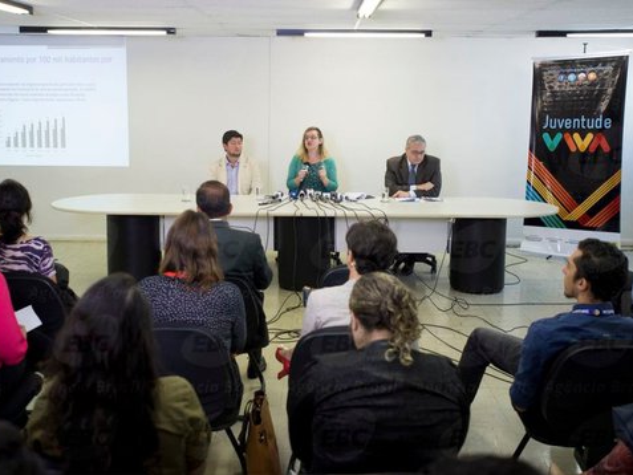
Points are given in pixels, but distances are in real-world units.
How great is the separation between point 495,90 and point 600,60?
1105mm

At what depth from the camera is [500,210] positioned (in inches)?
199

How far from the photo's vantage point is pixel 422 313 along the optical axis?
4.64 m

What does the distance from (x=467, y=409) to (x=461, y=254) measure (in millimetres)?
3483

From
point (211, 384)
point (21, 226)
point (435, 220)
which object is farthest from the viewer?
point (435, 220)

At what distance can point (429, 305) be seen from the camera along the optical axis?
15.9 feet

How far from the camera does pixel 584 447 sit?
2368 mm

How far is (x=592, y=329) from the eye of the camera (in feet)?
6.89

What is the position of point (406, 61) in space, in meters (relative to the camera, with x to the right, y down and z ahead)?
(0.99, -1.94, 6.92)

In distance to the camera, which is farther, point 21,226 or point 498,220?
point 498,220

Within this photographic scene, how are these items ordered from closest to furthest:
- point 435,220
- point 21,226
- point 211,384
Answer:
1. point 211,384
2. point 21,226
3. point 435,220

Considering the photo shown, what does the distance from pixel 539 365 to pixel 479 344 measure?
1.80ft

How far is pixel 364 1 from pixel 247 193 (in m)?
2.18

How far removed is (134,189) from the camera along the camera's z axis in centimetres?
712

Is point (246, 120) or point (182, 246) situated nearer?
point (182, 246)

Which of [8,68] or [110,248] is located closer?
[110,248]

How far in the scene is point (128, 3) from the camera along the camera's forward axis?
507 centimetres

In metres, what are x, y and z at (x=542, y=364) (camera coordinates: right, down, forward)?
(0.76, 0.43, 2.12)

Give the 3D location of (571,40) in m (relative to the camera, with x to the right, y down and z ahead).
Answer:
(2.79, -2.16, 6.92)

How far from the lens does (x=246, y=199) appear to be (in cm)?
547

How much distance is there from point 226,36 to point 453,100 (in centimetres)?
260

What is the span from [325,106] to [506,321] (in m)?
3.46

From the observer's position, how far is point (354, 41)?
6.87 metres
